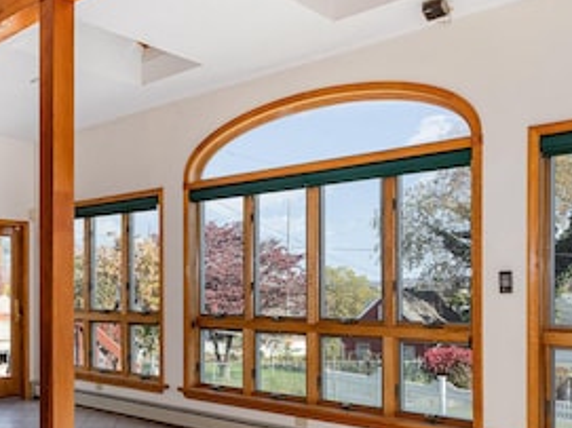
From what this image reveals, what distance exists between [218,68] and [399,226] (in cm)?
190

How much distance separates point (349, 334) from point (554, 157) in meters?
1.77

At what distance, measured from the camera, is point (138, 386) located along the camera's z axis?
5.74 metres

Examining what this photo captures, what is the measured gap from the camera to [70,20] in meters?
3.17

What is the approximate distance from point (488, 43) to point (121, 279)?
3.90 m

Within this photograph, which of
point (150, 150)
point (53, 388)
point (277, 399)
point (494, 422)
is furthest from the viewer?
point (150, 150)

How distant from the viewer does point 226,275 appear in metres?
5.53

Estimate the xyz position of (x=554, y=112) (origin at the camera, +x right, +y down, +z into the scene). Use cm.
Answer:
(152, -56, 416)

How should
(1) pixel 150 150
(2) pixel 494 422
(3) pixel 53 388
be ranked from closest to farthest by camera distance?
(3) pixel 53 388, (2) pixel 494 422, (1) pixel 150 150

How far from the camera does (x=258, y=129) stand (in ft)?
17.9

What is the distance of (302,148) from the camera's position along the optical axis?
5198 millimetres

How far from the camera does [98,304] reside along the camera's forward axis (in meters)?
6.40

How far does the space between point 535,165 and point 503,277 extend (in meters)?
0.70

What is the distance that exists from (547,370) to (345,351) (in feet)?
4.49

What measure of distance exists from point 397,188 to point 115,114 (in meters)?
3.05

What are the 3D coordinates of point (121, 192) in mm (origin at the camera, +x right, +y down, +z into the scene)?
(-1729, -226, 6176)

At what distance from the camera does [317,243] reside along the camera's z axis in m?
5.06

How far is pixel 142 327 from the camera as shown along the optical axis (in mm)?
6002

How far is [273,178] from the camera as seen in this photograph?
527cm

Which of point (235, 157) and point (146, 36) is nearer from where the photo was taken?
point (146, 36)

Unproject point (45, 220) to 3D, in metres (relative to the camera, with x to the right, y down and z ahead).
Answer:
(-1.26, 0.02, 3.00)

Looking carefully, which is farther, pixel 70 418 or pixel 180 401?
pixel 180 401

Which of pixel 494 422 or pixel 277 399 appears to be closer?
pixel 494 422
